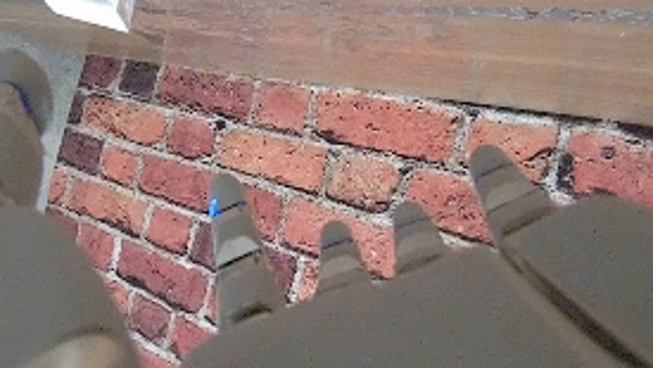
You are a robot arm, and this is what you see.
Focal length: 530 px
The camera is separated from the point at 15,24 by 76.3 cm.
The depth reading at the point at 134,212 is 83.4 cm.
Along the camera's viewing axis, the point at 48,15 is 63.9 cm out.
